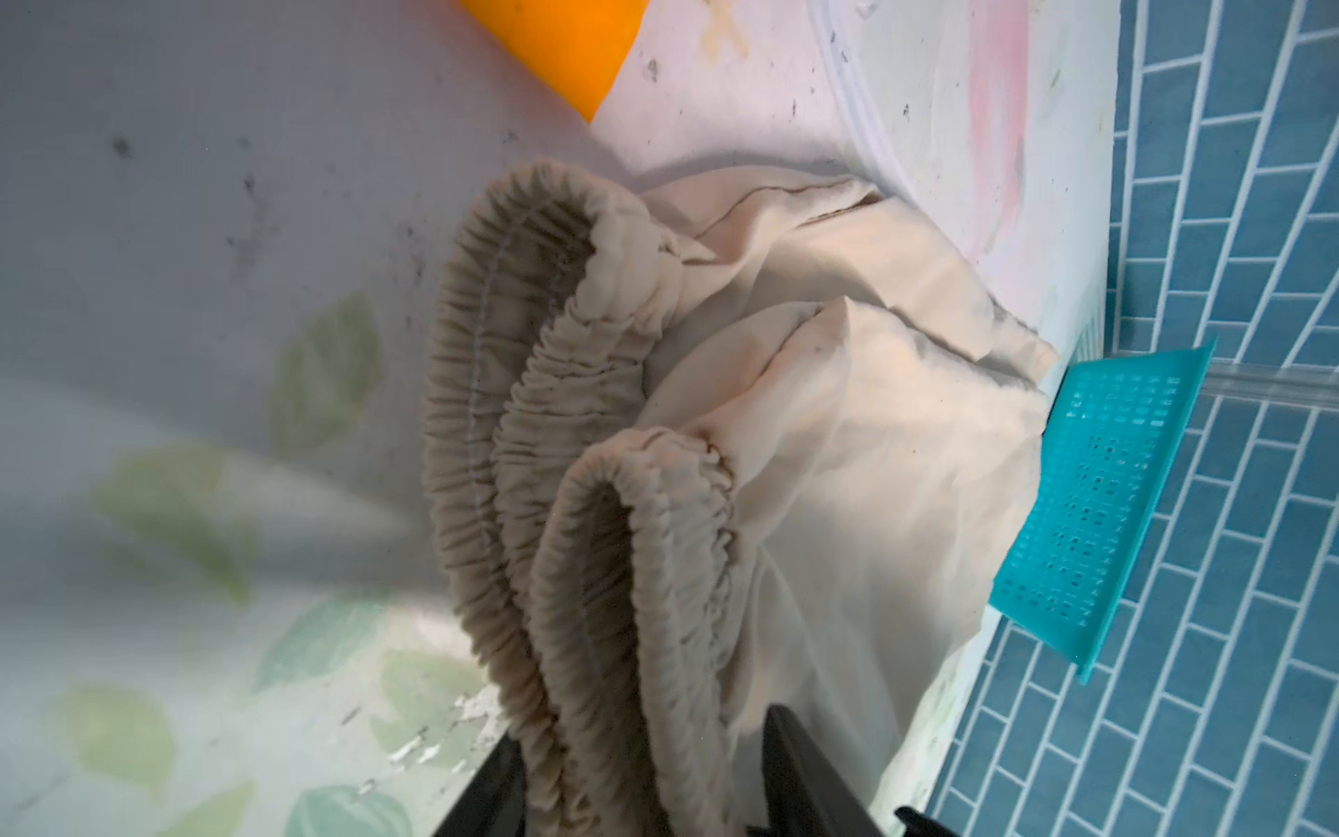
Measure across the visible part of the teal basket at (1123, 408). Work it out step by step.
Real size ≈ 31.0 cm
Edges: (1037, 636), (1142, 355)
Apparent size = sqrt((1142 - 1037)^2 + (636 - 355)^2) = 300 px
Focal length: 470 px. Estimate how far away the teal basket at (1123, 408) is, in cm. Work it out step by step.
Depth = focal length * real size / apparent size = 470 * 31.0 / 300 = 48.6 cm
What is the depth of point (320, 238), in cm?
8.6
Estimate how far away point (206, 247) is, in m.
0.08
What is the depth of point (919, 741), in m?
0.55
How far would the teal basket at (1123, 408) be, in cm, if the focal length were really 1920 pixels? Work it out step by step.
Depth = focal length * real size / apparent size = 1920 * 31.0 / 300 = 198.4 cm
